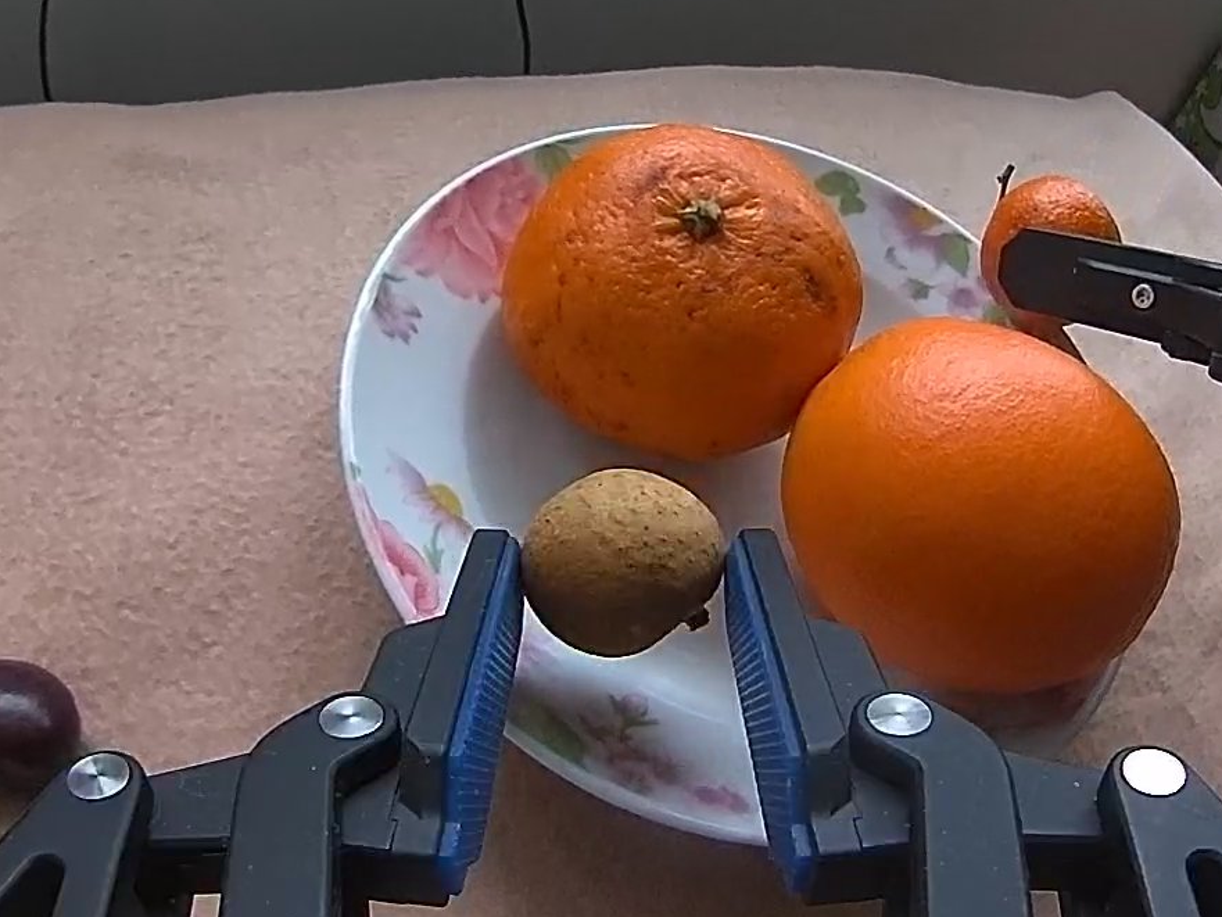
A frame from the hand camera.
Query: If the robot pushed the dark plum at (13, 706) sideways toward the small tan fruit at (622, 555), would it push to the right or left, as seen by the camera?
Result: right
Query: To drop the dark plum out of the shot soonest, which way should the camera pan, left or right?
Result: right
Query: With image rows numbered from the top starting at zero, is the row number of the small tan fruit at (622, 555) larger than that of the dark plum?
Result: no
